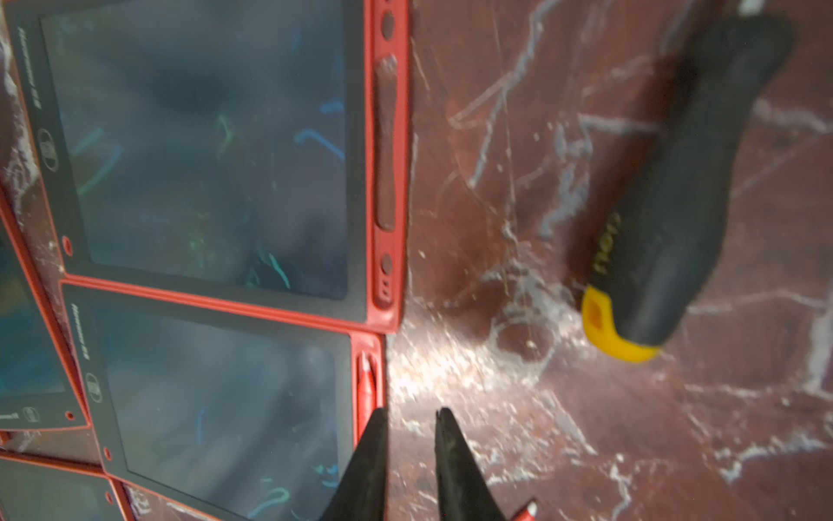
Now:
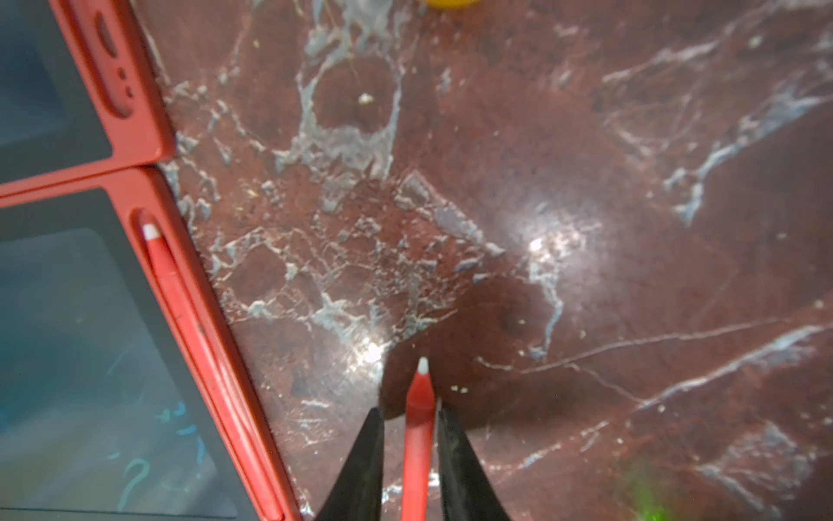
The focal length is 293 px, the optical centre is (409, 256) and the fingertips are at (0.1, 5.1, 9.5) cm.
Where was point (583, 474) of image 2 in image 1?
out of view
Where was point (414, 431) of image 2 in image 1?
out of view
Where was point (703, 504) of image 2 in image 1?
out of view
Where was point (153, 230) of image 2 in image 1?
[368, 366]
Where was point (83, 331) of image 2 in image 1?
[290, 401]
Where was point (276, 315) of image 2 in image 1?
[424, 434]
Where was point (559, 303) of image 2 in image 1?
[628, 498]
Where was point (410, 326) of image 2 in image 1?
[517, 474]
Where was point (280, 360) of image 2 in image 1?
[414, 461]
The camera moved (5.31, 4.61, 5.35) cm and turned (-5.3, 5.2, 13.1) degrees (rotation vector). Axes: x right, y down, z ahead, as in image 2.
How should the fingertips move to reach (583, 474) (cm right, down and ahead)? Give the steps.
Same point in image 1: out of view, so can't triangulate
Depth by eye ≈ 9.7 cm
Right of the camera ≈ 5.8 cm
Down from the camera ≈ 6.7 cm
From the fingertips = (right, down, depth) − fingertips = (5.8, 6.7, 9.7) − (0.1, 5.1, 9.5) = (5.7, 1.6, 0.2) cm
Would the fingertips close on that exact spot? no
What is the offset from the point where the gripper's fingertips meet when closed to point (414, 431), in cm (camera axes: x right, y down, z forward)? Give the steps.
Same point in image 1: out of view, so can't triangulate
Depth by eye ≈ 9.1 cm
Right of the camera ≈ 0.2 cm
Down from the camera ≈ 5.1 cm
From the fingertips = (right, down, depth) − fingertips = (0.2, 5.1, 9.1) − (0.1, 5.1, 9.5) = (0.1, 0.0, -0.4) cm
Would the fingertips close on that exact spot? yes
